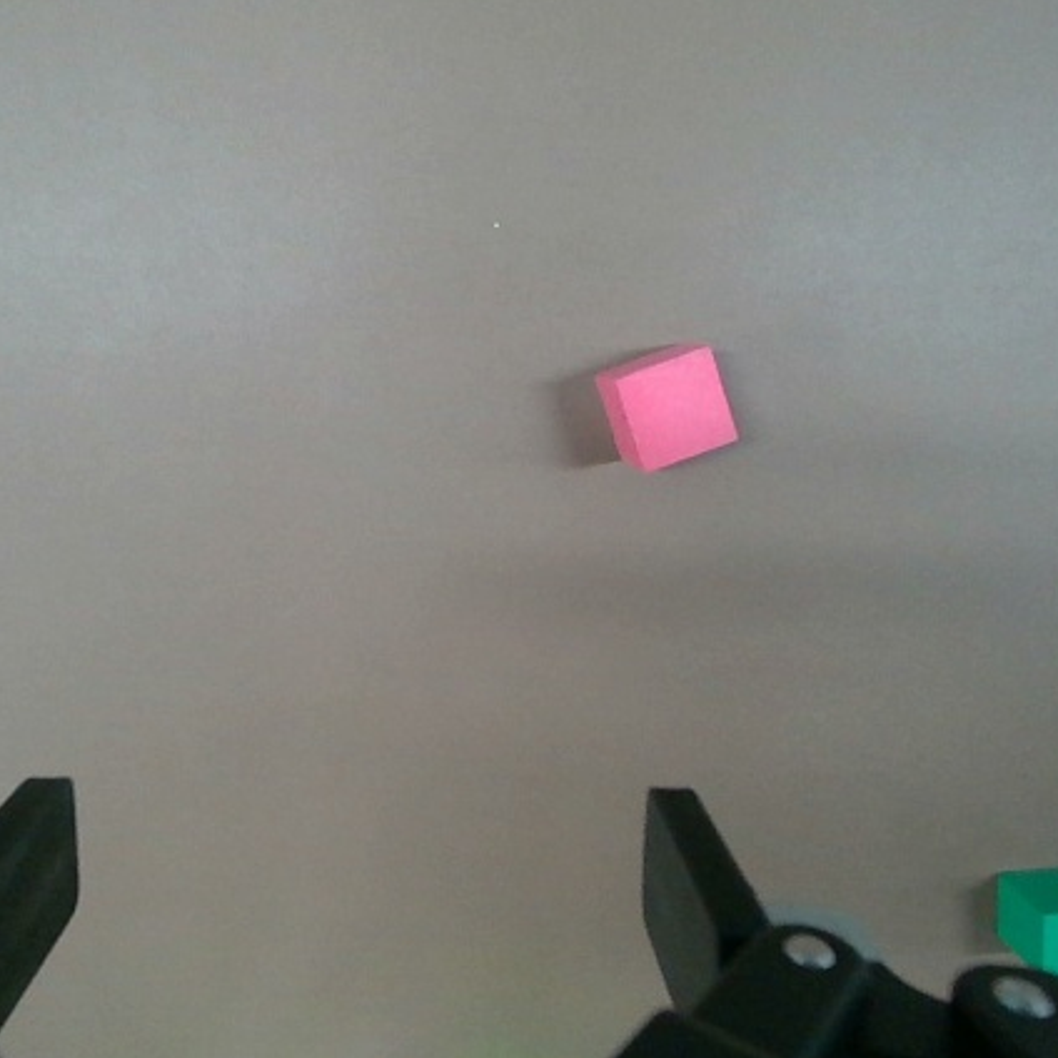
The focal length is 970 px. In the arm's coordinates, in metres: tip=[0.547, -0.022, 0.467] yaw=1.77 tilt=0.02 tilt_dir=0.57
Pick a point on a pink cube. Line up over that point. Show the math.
Pink cube: at (667, 402)
Where the gripper would land: (401, 493)
Gap right in the picture ≈ 0.158 m
Gap up in the picture ≈ 0.059 m
Picture right, in the arm's axes = (cos(yaw), sin(yaw)) = (cos(1.77), sin(1.77)) = (-0.198, 0.980)
Picture up, in the arm's axes = (-sin(yaw), cos(yaw)) = (-0.980, -0.198)
Move = gap right × picture right + gap up × picture up = 0.158 × (-0.198, 0.980) + 0.059 × (-0.980, -0.198) = (-0.089, 0.143) m
New position = tip + move = (0.547, -0.022) + (-0.089, 0.143) = (0.458, 0.121) m
Length of the move = √((-0.089)² + 0.143²) = 0.168 m
Already lined up (within 0.02 m)? 0.168 ≥ 0.02, so no
